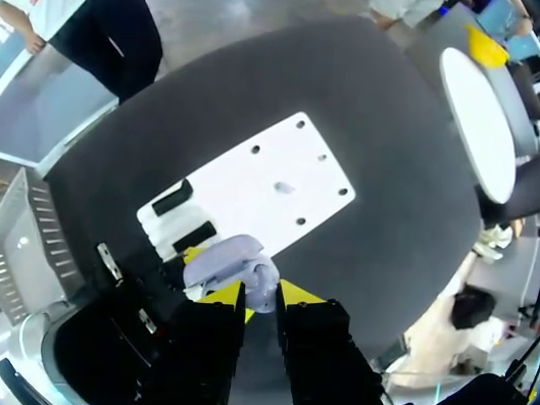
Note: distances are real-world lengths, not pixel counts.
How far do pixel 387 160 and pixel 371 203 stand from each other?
86 millimetres

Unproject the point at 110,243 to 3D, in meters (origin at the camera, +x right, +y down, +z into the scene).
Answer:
(-0.248, 0.063, 0.266)

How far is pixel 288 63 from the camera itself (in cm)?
32.3

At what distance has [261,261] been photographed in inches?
4.58

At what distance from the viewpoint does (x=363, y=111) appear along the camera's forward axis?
1.100ft

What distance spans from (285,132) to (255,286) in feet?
0.825

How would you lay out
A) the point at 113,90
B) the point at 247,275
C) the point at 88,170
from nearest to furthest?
the point at 247,275
the point at 88,170
the point at 113,90

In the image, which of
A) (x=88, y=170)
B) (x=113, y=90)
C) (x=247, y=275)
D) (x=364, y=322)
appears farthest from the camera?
(x=113, y=90)

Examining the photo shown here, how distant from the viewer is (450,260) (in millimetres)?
347

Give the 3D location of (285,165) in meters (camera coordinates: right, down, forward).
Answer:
(0.022, -0.053, 0.306)

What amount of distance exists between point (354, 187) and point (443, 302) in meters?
1.613

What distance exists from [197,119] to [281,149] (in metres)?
0.135

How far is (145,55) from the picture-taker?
20.40 inches

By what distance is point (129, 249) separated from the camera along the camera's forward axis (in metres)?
0.270

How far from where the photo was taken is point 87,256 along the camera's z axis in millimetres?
256

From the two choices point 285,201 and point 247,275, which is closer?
point 247,275

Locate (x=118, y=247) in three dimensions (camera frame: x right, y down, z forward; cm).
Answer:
(-23.1, 6.8, 26.8)

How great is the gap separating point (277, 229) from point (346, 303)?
174mm

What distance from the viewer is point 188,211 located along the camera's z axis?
28.4cm

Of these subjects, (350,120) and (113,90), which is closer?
(350,120)

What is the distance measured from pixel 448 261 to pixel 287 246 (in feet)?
1.256

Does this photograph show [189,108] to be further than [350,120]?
No

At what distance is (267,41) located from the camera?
322 millimetres
